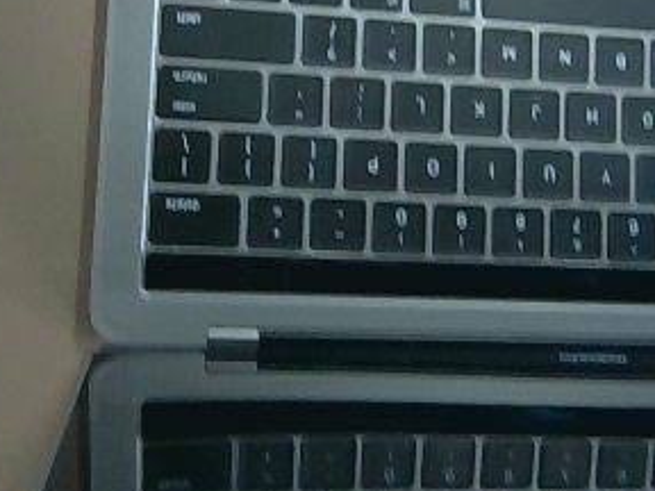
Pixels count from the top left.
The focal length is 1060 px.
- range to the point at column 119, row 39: 0.313 m
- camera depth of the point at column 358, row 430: 0.281 m
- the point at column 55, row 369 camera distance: 0.319 m
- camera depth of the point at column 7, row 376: 0.317 m
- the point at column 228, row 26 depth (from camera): 0.318 m
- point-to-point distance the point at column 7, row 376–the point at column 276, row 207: 0.091 m
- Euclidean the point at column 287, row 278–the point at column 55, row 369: 0.072 m
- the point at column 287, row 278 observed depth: 0.321 m
